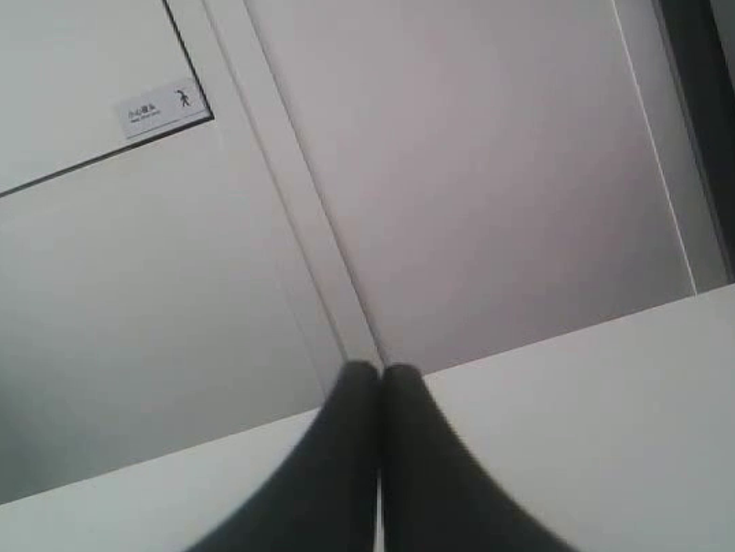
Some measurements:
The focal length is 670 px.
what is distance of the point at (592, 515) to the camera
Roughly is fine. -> It's roughly 18 inches from the lens.
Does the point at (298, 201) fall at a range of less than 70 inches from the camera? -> yes
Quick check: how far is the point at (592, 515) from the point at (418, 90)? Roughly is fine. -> My estimate is 28 inches.
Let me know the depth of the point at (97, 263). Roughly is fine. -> I'd estimate 45 inches.
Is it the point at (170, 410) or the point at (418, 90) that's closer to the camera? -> The nearer one is the point at (418, 90).
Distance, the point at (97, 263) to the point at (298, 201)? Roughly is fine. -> Somewhere around 14 inches.
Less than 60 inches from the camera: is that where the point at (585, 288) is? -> yes
